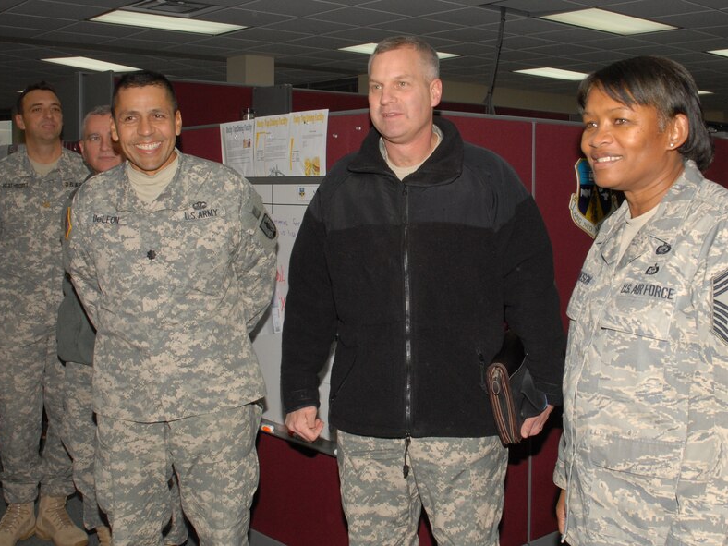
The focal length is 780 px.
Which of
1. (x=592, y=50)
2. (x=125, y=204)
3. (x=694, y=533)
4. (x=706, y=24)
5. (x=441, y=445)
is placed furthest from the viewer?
(x=592, y=50)

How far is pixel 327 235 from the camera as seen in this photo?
2.01 metres

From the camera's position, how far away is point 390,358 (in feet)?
6.26

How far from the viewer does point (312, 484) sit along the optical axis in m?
2.81

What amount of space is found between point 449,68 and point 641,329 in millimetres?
10552

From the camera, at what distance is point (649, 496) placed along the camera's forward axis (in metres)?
1.40

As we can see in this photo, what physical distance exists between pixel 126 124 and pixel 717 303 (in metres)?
1.64

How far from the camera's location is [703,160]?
150 centimetres

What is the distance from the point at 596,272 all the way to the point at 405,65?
2.21 feet

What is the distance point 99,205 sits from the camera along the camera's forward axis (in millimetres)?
2294

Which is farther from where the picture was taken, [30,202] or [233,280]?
[30,202]

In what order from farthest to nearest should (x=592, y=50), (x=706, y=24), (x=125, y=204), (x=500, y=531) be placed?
(x=592, y=50), (x=706, y=24), (x=500, y=531), (x=125, y=204)

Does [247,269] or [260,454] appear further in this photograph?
[260,454]

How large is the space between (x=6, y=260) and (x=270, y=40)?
21.6ft

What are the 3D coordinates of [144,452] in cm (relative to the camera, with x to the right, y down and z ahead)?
(-63, 51, 224)

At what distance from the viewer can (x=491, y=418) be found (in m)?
1.92

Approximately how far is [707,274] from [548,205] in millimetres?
1571

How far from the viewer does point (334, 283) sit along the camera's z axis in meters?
2.00

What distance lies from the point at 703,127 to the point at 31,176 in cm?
275

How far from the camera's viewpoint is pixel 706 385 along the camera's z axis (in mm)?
1316

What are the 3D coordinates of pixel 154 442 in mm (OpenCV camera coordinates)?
(-599, 484, 2248)

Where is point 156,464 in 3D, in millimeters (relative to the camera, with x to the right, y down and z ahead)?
(-599, 553, 2268)

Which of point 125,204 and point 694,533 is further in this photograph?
point 125,204
